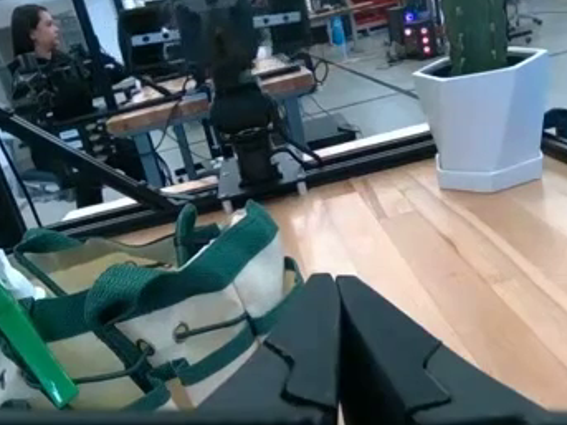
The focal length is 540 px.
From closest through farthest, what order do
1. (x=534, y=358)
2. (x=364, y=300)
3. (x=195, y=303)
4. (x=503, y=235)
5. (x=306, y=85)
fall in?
(x=364, y=300) < (x=195, y=303) < (x=534, y=358) < (x=503, y=235) < (x=306, y=85)

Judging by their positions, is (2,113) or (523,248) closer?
(523,248)

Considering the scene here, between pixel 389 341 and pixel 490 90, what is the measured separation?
536 millimetres

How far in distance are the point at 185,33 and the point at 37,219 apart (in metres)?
0.44

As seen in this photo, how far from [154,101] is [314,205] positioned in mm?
1538

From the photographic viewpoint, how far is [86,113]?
7.195ft

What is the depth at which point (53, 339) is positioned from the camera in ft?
0.79

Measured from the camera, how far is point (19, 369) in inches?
9.92

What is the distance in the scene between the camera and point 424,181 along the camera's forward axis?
0.68 metres

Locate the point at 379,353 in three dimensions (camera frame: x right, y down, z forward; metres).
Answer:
(0.013, 0.019, 0.073)

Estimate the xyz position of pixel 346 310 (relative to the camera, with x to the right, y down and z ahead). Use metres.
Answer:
(0.010, 0.016, 0.087)

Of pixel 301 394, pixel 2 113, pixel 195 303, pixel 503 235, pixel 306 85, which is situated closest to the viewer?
pixel 301 394

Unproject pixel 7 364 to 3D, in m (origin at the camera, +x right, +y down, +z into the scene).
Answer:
(-0.132, 0.073, 0.256)

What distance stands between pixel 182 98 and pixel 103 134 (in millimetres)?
350

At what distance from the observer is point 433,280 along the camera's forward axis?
462 mm

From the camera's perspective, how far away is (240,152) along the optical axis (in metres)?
0.75

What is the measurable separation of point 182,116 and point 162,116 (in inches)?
2.89

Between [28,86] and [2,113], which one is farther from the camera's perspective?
[28,86]

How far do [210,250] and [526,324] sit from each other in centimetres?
24.9

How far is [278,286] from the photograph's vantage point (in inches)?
10.85

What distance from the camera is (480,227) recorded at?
0.53 metres

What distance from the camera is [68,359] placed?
0.24 meters

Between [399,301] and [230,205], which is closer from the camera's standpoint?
[399,301]
